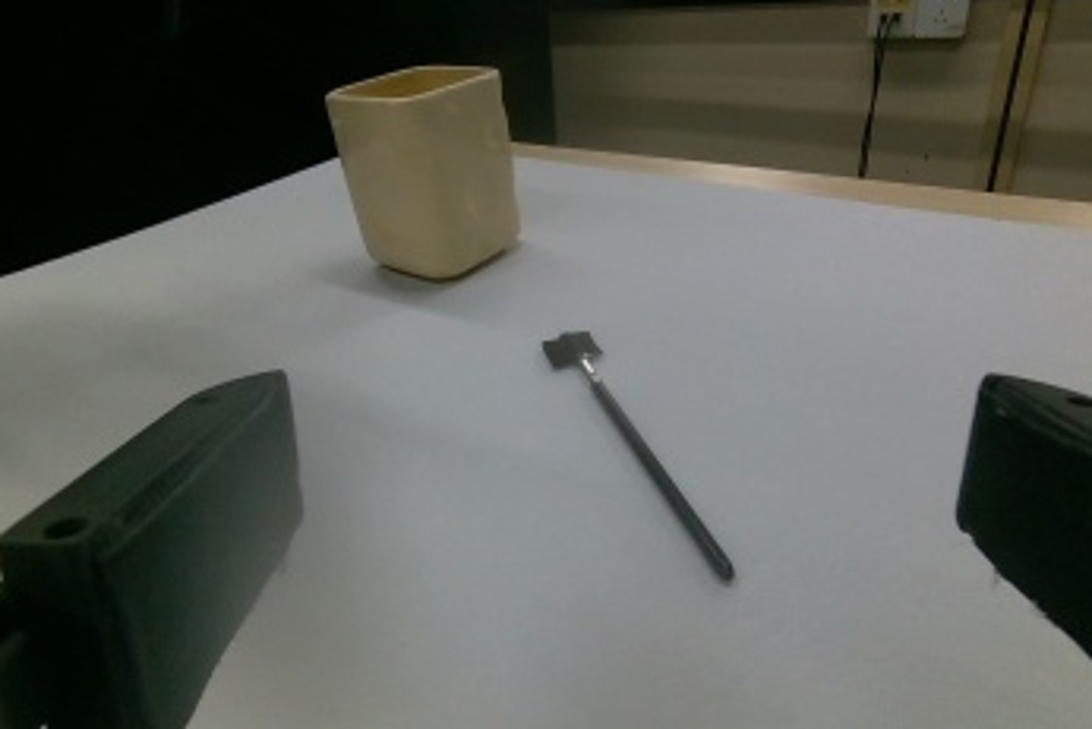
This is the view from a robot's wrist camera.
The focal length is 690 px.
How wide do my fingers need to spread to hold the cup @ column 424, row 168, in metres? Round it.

approximately 0.10 metres

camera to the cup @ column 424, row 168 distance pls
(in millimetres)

approximately 377 millimetres

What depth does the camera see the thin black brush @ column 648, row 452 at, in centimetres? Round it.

approximately 26 centimetres

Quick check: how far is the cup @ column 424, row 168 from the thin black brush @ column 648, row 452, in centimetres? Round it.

approximately 21 centimetres

